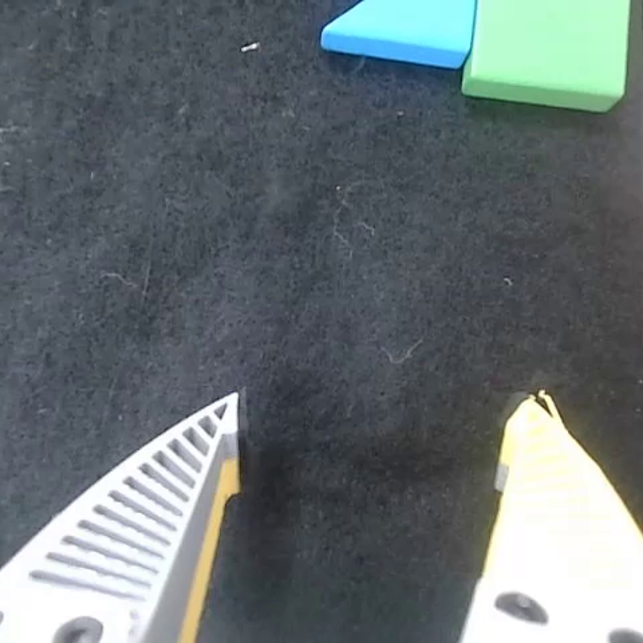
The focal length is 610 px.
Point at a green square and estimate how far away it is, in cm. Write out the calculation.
Position in the image: (544, 52)
Edge pixels: (473, 49), (626, 56)
Span in the image = sqrt((626 - 473)**2 + (56 - 49)**2) = 153 px
True span ~ 3.5 cm
Depth = focal length * true span / span in the image = 610 * 3.5 / 153 = 14.0 cm
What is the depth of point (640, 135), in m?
0.14
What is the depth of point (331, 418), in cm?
13.7
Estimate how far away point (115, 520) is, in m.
0.09
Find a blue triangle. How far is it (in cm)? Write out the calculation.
Position in the image: (425, 32)
Edge pixels: (322, 34), (472, 34)
Span in the image = 472 - 322 = 150 px
True span ~ 3.4 cm
Depth = focal length * true span / span in the image = 610 * 3.4 / 150 = 13.8 cm
